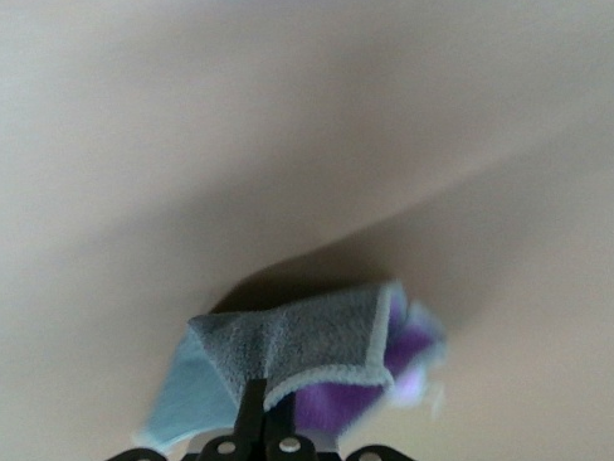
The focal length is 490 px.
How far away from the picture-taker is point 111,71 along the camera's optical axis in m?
0.19

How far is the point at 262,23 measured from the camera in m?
0.18

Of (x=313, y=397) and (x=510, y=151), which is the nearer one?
(x=313, y=397)

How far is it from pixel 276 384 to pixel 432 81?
12.8 centimetres

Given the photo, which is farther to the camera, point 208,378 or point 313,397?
point 208,378

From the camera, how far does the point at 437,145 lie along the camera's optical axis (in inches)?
8.04

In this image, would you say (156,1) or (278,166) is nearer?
(156,1)

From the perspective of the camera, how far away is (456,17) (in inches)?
7.03

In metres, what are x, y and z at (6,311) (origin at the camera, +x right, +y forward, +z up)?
(-0.168, 0.270, -0.045)

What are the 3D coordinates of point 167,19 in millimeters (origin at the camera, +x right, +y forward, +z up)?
(-52, 182, 80)

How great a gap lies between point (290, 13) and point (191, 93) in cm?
5.1

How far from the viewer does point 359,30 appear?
0.599 ft

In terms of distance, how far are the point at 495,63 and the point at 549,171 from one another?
0.177 ft

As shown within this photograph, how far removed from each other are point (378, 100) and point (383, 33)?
0.083 ft

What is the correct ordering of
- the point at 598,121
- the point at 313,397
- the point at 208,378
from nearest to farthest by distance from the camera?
1. the point at 313,397
2. the point at 598,121
3. the point at 208,378

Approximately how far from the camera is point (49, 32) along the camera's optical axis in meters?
0.18

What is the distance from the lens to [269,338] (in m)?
0.18

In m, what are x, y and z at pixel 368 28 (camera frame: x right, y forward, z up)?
(0.023, 0.182, 0.076)

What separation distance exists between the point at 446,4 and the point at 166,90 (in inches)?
4.43

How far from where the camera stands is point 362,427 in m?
0.31

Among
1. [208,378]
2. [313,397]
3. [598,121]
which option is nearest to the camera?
[313,397]

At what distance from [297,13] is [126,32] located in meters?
0.07

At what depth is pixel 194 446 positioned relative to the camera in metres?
0.22
